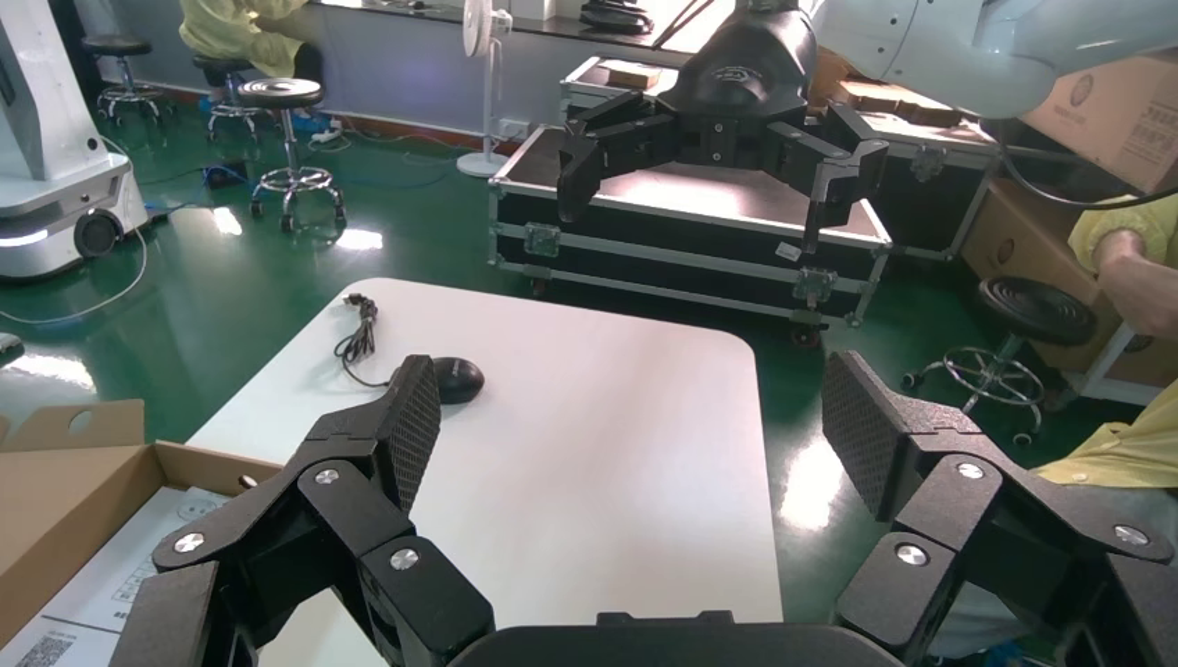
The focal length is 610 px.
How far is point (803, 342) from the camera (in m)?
2.146
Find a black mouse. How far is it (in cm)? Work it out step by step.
Location: (453, 377)
Edges: (456, 358), (465, 402)
Size in pixels = √((465 − 456)² + (402 − 358)²) = 45 px
Physical size ≈ 5.2 cm
Depth = focal length × physical size / size in pixels = 610 × 5.2 / 45 = 70.5 cm
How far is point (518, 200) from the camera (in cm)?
195.4
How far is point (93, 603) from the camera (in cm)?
46.9
